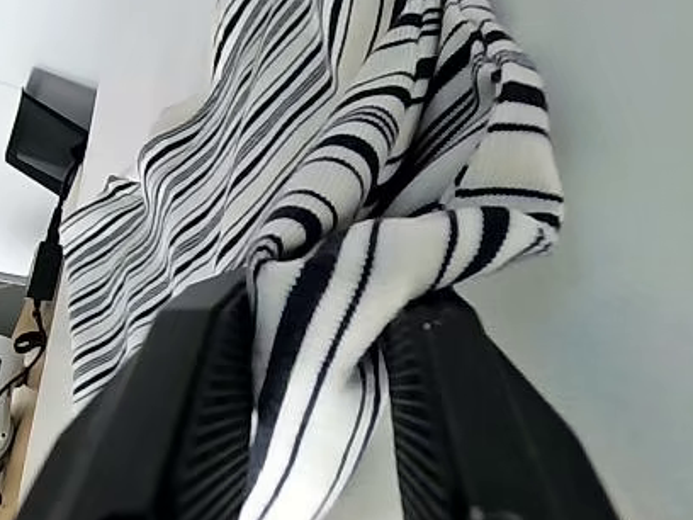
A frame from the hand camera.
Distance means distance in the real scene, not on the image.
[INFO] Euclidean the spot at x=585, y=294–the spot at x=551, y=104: 4.5 centimeters
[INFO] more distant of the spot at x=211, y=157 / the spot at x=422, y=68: the spot at x=211, y=157
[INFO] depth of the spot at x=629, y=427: 9.3 centimeters
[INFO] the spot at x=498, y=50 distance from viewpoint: 12.9 centimeters
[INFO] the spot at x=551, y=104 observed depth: 11.7 centimeters
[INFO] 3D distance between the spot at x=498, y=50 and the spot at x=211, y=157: 17.2 centimeters
